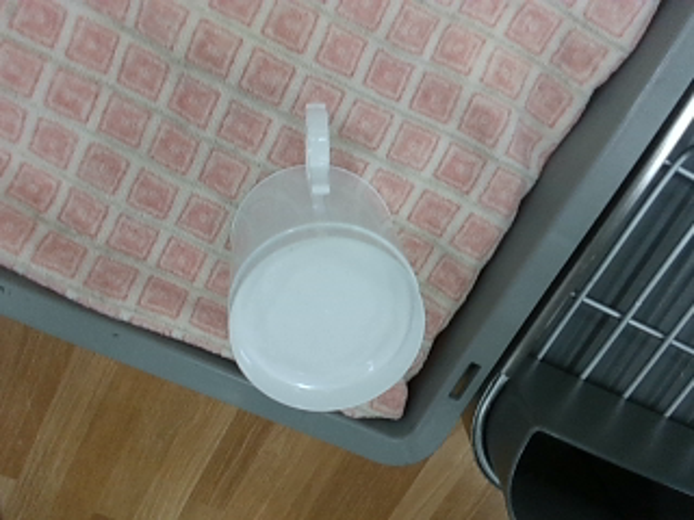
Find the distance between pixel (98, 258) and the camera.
That's 283 mm.

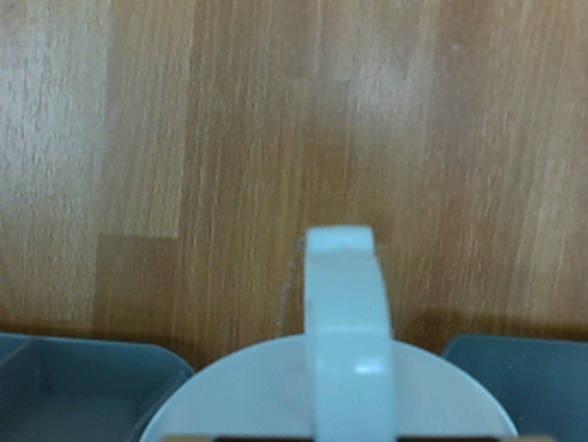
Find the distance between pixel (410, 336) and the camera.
That's 233 mm.

